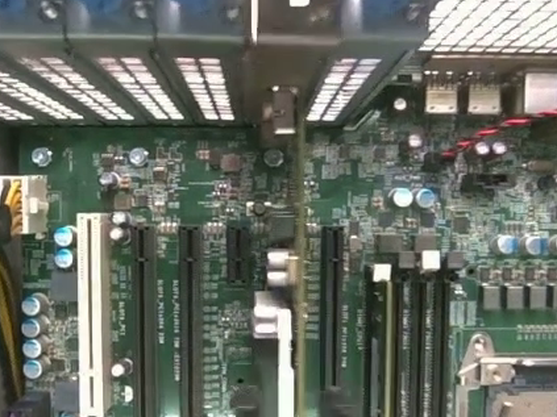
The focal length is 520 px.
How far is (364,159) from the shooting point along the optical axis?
0.23 metres

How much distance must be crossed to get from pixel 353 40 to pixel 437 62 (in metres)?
0.09

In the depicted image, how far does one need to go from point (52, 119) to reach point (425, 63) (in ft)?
0.49

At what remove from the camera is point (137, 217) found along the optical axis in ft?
0.74

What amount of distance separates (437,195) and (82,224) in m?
0.15

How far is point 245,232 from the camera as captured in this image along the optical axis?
22.5cm

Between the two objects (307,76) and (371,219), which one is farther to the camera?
(371,219)

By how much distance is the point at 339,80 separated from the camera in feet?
0.52

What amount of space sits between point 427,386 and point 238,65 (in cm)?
16.5

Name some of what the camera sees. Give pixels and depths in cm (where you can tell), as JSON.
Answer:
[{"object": "motherboard", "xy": [194, 186], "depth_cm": 22.8}, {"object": "gpu", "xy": [296, 317]}]

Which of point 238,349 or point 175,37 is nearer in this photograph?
point 175,37

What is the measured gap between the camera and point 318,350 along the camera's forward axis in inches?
8.90

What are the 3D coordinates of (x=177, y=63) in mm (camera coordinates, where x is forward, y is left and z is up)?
(139, 27, 38)

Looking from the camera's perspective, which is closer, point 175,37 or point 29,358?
point 175,37

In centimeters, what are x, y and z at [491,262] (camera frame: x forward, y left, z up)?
(23.1, -9.5, -2.4)

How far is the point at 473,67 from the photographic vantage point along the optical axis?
20.7 centimetres

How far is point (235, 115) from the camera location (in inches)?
8.14

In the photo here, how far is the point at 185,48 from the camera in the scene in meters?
0.13
